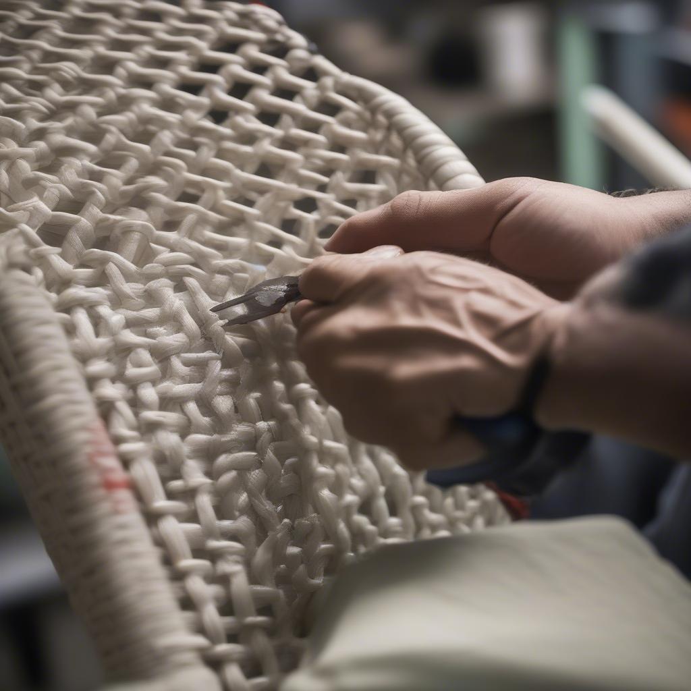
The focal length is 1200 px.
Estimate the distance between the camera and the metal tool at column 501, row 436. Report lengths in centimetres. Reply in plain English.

Its depth is about 46.1 cm.

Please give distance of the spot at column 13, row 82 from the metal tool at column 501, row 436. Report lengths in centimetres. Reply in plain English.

Roughly 29.1 cm in a straight line.

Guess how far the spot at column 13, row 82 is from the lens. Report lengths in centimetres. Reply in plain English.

The depth is 56.9 cm.

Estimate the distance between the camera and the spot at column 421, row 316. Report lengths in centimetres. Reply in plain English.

The spot at column 421, row 316 sits about 48.6 cm away.

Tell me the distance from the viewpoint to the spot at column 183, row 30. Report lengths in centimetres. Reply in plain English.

That's 61.6 cm.

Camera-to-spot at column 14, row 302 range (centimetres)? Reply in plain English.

It's about 45.8 cm away.

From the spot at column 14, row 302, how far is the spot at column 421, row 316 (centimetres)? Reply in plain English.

Approximately 16.0 cm.

